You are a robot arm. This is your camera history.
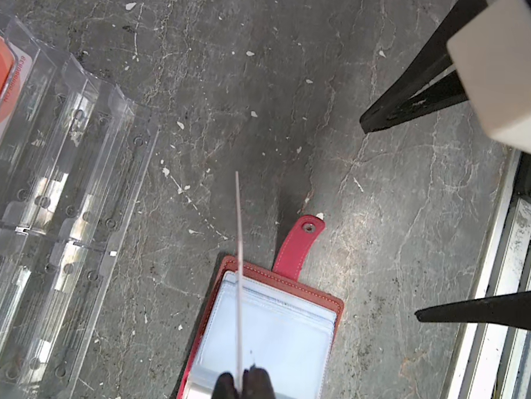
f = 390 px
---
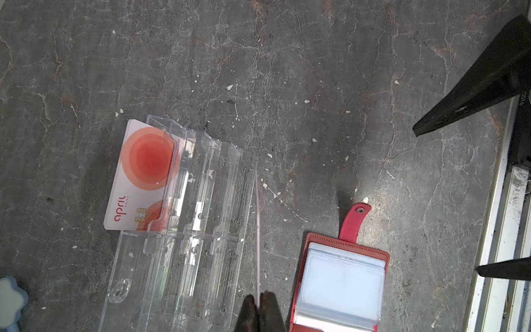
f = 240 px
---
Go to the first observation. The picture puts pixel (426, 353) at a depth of 343mm.
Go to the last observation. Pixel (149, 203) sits 220mm from the camera.
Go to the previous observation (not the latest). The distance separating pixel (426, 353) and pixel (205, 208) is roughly 217mm.
